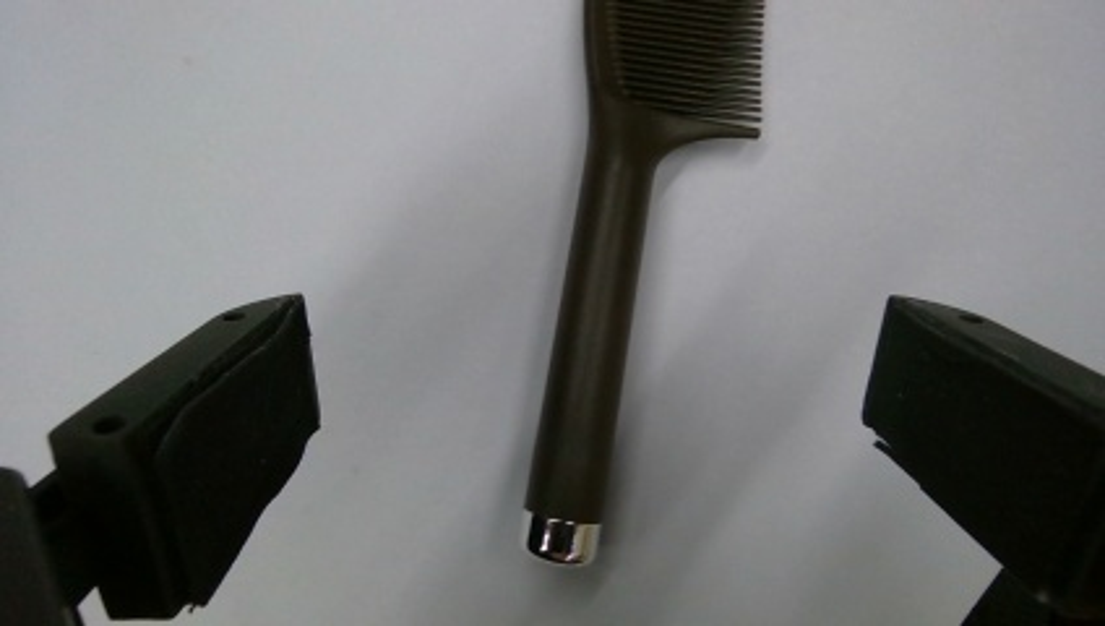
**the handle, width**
~1.7 centimeters

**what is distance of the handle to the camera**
~13.4 centimeters

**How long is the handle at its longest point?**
~10.3 centimeters

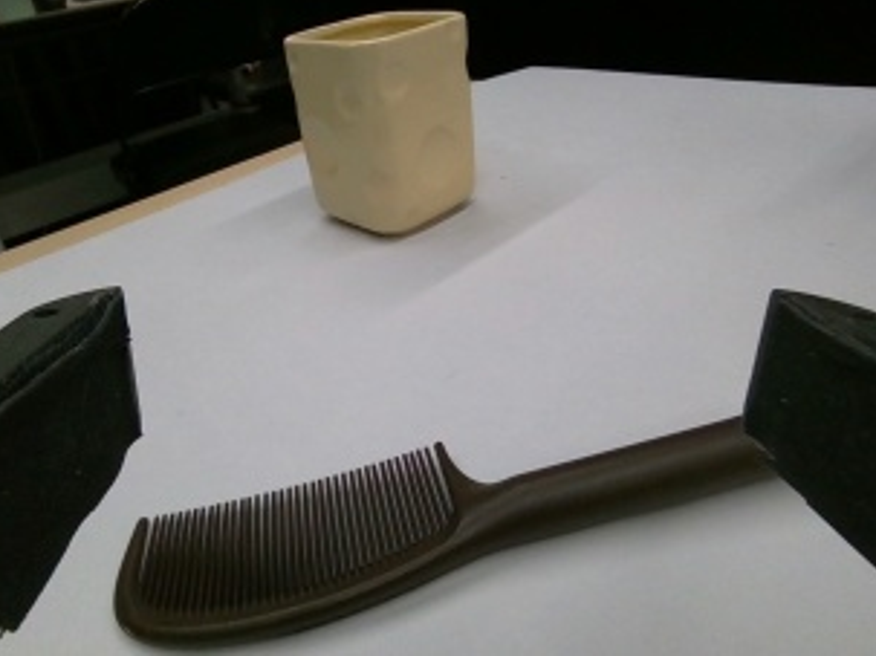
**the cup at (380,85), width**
~10.0 centimeters

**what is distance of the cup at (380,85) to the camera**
~31.6 centimeters

